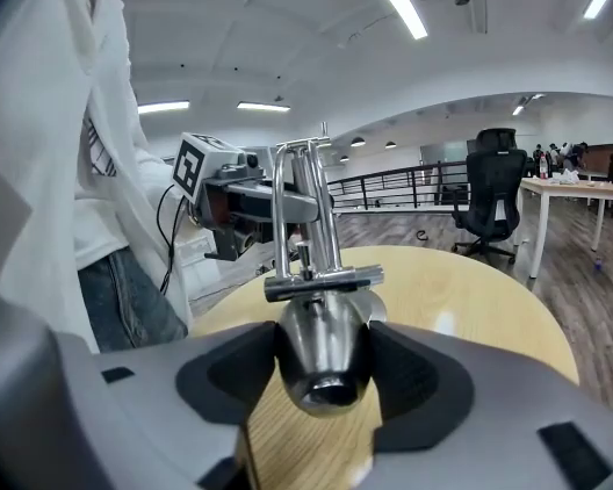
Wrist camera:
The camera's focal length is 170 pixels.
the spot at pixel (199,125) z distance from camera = 333 cm.
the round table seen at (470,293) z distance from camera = 22 cm.
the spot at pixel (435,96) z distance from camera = 216 cm.
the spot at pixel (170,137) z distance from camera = 300 cm.
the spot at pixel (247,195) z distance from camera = 18 cm.
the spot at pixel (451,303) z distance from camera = 22 cm.
